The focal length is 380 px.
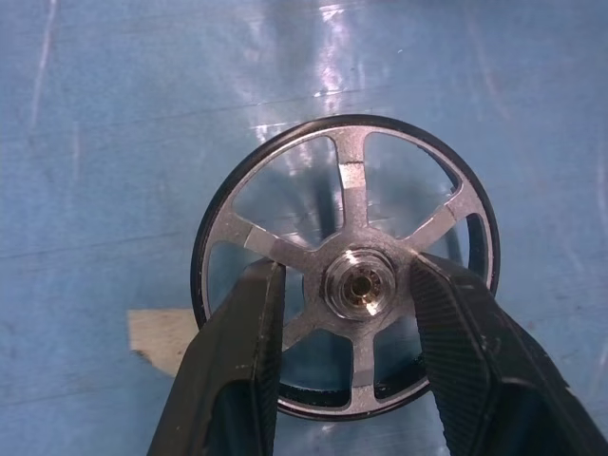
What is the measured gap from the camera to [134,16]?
13.0 centimetres

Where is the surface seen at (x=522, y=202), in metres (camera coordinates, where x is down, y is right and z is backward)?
(-0.010, 0.075, -0.128)

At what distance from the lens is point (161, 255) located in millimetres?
125

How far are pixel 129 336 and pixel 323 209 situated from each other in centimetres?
7.7

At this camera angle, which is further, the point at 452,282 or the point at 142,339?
the point at 142,339

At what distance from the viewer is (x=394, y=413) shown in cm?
11.6

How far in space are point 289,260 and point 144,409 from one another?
0.241 ft

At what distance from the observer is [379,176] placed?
126 millimetres

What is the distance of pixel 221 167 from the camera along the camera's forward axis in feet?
0.416

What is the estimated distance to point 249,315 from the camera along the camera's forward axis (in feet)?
0.239

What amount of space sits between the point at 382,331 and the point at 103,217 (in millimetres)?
99

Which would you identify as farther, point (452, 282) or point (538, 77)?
point (538, 77)

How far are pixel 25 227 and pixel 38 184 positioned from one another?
0.60 inches

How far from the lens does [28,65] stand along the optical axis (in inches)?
5.08

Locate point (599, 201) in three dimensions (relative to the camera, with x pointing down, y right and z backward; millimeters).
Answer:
(-11, 104, -130)

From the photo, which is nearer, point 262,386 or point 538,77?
point 262,386

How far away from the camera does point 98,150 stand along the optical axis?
0.127 metres
